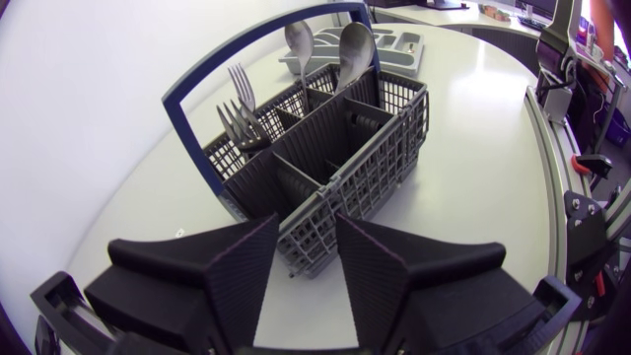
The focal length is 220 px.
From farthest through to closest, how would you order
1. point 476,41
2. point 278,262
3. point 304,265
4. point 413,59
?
point 476,41 → point 413,59 → point 278,262 → point 304,265

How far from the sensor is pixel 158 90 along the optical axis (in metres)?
0.54

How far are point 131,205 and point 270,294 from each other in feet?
1.37

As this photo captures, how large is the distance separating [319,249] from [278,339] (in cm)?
11.6

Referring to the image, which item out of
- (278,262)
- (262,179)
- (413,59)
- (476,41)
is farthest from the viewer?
(476,41)

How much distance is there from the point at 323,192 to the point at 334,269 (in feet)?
0.39

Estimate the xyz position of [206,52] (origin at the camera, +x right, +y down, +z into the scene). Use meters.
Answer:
(-0.340, -0.369, 0.645)

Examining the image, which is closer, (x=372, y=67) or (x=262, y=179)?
(x=262, y=179)

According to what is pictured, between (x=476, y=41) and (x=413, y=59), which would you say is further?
(x=476, y=41)

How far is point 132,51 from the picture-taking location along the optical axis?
0.43 m

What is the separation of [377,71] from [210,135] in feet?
1.30

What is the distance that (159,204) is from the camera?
1.223 ft

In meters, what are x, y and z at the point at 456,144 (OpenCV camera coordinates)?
(0.227, -0.025, 0.282)

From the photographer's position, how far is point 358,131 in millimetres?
251

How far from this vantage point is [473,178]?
23.6cm

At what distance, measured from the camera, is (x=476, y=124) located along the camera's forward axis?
294mm

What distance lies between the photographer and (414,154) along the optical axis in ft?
0.82

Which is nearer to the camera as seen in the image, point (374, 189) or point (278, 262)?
point (374, 189)

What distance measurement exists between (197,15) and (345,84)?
655 millimetres

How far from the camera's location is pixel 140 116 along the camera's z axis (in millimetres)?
514

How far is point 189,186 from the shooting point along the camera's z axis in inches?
15.03

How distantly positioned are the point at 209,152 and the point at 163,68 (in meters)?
0.52

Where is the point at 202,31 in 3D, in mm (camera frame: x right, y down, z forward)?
(-349, -438, 603)
